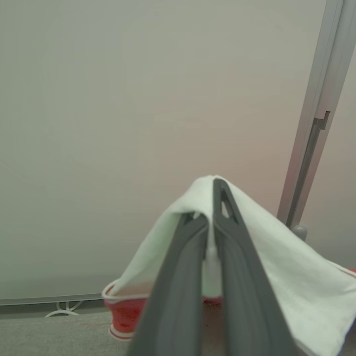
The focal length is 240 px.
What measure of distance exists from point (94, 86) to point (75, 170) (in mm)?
154

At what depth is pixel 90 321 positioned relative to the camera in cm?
24.9

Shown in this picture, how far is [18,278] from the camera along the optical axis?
0.58 metres

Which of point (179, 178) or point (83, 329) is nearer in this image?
point (83, 329)

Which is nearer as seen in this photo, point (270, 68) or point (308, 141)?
point (270, 68)

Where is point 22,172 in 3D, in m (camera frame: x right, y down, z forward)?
(-0.268, -0.010, 0.458)

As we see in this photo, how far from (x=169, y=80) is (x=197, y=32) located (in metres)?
0.08

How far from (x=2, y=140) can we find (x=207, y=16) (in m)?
0.38

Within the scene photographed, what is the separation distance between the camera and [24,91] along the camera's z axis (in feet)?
1.29

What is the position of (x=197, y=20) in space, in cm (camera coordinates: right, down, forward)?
(2.8, -23.4, 34.6)

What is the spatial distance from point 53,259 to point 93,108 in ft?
1.14

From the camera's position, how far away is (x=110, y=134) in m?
0.42

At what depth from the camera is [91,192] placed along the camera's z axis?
477 millimetres

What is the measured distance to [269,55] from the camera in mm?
359

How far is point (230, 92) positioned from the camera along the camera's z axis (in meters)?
0.39

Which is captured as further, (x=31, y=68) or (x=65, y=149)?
(x=65, y=149)

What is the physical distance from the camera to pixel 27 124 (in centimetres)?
41.7
